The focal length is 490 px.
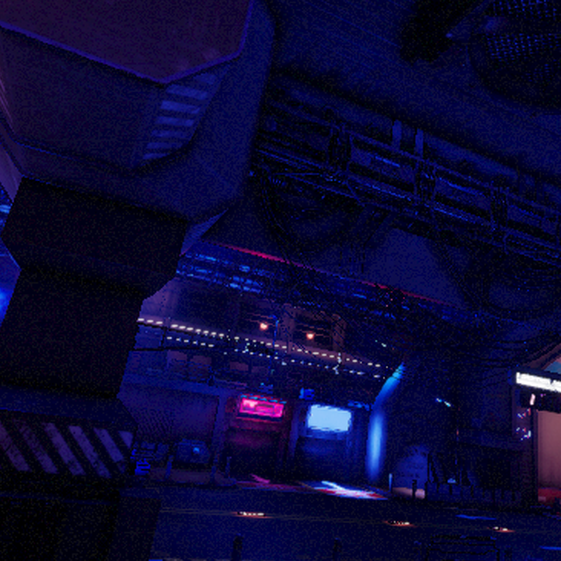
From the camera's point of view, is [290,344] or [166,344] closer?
[166,344]

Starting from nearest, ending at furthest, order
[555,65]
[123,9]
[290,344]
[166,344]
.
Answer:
[123,9]
[555,65]
[166,344]
[290,344]

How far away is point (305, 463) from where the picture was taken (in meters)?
35.8

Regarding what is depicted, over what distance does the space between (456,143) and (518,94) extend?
395cm

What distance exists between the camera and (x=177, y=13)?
17.5ft

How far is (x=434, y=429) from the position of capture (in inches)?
1466

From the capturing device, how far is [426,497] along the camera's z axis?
31469mm

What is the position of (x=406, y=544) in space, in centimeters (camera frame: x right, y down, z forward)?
(509, 1030, 2051)

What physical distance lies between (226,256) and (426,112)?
55.9 feet

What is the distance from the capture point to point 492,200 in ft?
43.2

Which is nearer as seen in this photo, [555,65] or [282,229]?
[555,65]

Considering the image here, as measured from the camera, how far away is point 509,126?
13368 mm

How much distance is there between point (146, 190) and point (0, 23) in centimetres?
395

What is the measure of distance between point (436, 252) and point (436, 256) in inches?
6.5

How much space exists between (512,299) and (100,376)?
1453cm

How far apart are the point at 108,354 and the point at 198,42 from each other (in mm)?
6010

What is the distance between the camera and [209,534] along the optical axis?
18.1 meters

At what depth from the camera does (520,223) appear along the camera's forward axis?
44.5 ft

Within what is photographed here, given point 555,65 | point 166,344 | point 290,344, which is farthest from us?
point 290,344

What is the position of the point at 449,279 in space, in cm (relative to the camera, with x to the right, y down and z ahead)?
(591, -10, 1676)

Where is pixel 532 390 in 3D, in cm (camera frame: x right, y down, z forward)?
(1078, 455, 2091)

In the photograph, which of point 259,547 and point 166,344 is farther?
point 166,344

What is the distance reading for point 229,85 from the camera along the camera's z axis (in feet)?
30.4
